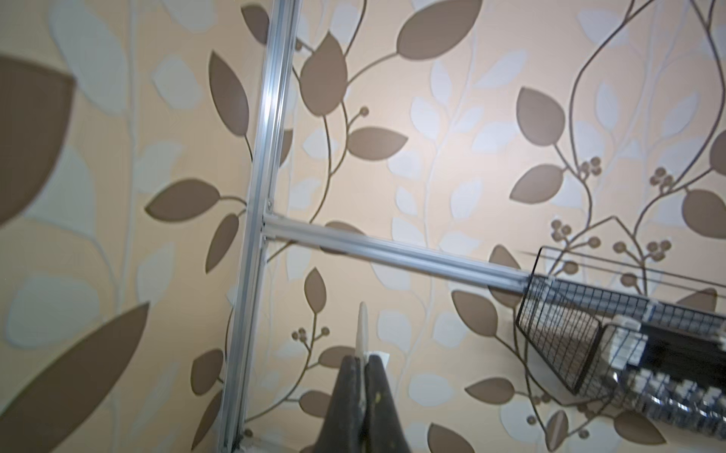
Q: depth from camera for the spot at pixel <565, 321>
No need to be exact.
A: ~16 inches
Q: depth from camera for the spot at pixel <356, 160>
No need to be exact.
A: ~18 inches
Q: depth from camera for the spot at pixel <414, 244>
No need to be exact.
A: ~18 inches
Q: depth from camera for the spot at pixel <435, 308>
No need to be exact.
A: ~18 inches
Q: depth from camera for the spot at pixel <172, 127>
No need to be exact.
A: ~11 inches
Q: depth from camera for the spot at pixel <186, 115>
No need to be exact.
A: ~11 inches
